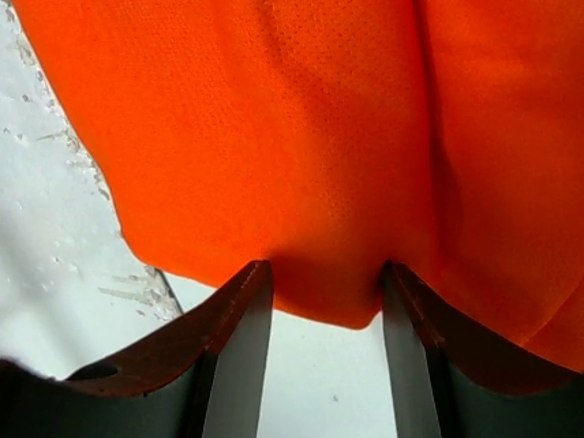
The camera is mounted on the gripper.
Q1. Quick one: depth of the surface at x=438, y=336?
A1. 8.9 cm.

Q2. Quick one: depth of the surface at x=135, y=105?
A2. 15.6 cm.

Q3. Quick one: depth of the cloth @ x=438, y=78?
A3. 12.1 cm.

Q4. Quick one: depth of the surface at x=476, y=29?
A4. 10.8 cm.

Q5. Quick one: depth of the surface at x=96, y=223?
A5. 30.6 cm.

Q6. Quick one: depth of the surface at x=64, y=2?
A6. 15.0 cm.

